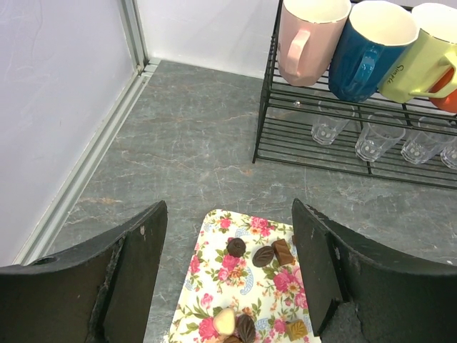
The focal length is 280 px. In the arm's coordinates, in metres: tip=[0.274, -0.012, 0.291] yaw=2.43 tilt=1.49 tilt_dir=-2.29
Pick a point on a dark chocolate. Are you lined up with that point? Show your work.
Dark chocolate: pixel (262, 257)
Spot straight below the gripper: (217, 304)
Offset right in the image ≈ 0.063 m
Offset up in the image ≈ 0.061 m
Image right, in the arm's axes = (cos(yaw), sin(yaw)) = (cos(2.43), sin(2.43)) = (-0.757, 0.653)
Image up, in the arm's axes = (-sin(yaw), cos(yaw)) = (-0.653, -0.757)
Move = offset right × image right + offset up × image up = 0.063 × (-0.757, 0.653) + 0.061 × (-0.653, -0.757) = (-0.088, -0.005) m
New position = tip + move = (0.274, -0.012) + (-0.088, -0.005) = (0.186, -0.017) m
Distance to move = √((-0.088)² + (-0.005)²) = 0.088 m
Lined up (within 0.02 m)? 0.088 ≥ 0.02, so no
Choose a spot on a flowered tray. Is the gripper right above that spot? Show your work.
Flowered tray: pixel (221, 281)
Spot straight below the gripper: (217, 304)
Offset right in the image ≈ 0.005 m
Offset up in the image ≈ 0.029 m
Image right, in the arm's axes = (cos(yaw), sin(yaw)) = (cos(2.43), sin(2.43)) = (-0.757, 0.653)
Image up, in the arm's axes = (-sin(yaw), cos(yaw)) = (-0.653, -0.757)
Move = offset right × image right + offset up × image up = 0.005 × (-0.757, 0.653) + 0.029 × (-0.653, -0.757) = (-0.023, -0.019) m
New position = tip + move = (0.274, -0.012) + (-0.023, -0.019) = (0.251, -0.031) m
Distance to move = √((-0.023)² + (-0.019)²) = 0.030 m
Lined up (within 0.02 m)? 0.030 ≥ 0.02, so no
